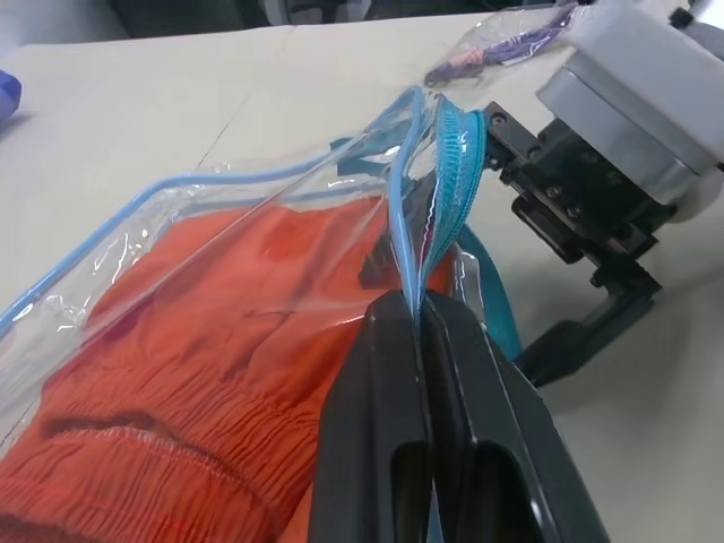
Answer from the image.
<question>Compute the depth of the surface at (x=470, y=113) in camera coordinates.
[A] 280 millimetres
[B] 178 millimetres
[C] 114 millimetres
[D] 440 millimetres</question>
<answer>C</answer>
<question>How far is the surface at (x=475, y=35) from me, looking through this camera?
[A] 838 millimetres
[B] 446 millimetres
[C] 1573 millimetres
[D] 2954 millimetres</question>
<answer>B</answer>
<question>In terms of distance from the camera, does the surface at (x=519, y=179) exceed the surface at (x=141, y=459)?
[A] Yes
[B] No</question>
<answer>A</answer>
<question>how far is it the surface at (x=470, y=113) to the surface at (x=475, y=35)
[A] 1509 millimetres
[B] 774 millimetres
[C] 204 millimetres
[D] 397 millimetres</question>
<answer>D</answer>
<question>Would you say the surface at (x=441, y=132) sits under 50 millimetres away from the camera?
[A] Yes
[B] No</question>
<answer>B</answer>
<question>Determine whether the surface at (x=526, y=19) is positioned farther from the camera than the surface at (x=180, y=517).
[A] No
[B] Yes</question>
<answer>B</answer>
<question>need distance the surface at (x=180, y=517) to the surface at (x=519, y=179)
[A] 103 millimetres
[B] 145 millimetres
[C] 73 millimetres</question>
<answer>B</answer>
